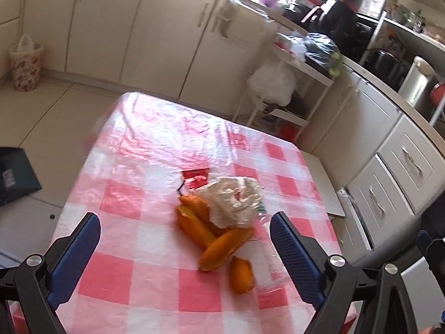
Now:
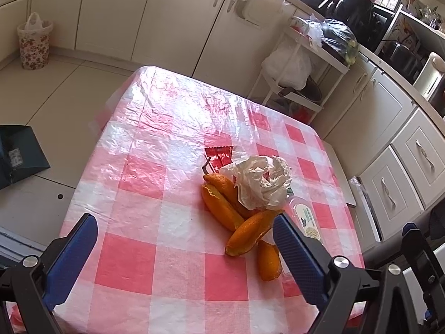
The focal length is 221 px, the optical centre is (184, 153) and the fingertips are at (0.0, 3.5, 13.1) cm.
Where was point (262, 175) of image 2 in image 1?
[233, 196]
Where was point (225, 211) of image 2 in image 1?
[198, 229]
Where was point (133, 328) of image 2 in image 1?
[111, 333]
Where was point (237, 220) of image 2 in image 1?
[209, 238]
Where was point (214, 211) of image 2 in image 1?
[188, 229]
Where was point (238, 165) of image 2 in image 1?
[210, 187]
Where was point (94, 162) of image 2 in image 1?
[78, 187]
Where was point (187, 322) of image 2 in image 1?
[162, 329]
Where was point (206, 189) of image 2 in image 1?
[180, 210]
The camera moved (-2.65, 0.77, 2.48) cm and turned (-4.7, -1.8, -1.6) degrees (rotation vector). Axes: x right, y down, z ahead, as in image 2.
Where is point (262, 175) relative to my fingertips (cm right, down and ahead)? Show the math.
Same point in image 1: (233, 196)
Lens distortion: too large to triangulate
Depth: about 27.0 cm
Right of the camera: about 10.1 cm
Down from the camera: about 2.8 cm
Offset = (right, down, depth) - fingertips = (10.1, 2.8, 27.0) - (0.0, 3.5, 13.1) = (10.1, -0.7, 13.9) cm
If I closed now, would that point be between the fingertips? no
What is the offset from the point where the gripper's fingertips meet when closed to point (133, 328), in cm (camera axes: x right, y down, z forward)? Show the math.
Same point in image 1: (111, 333)
Lens distortion: too large to triangulate
Depth: about 15.0 cm
Right of the camera: about -4.6 cm
Down from the camera: about 15.8 cm
Offset = (right, down, depth) - fingertips = (-4.6, 15.8, 15.0) - (0.0, 3.5, 13.1) = (-4.6, 12.3, 1.9) cm
If I closed now, would that point be between the fingertips? no
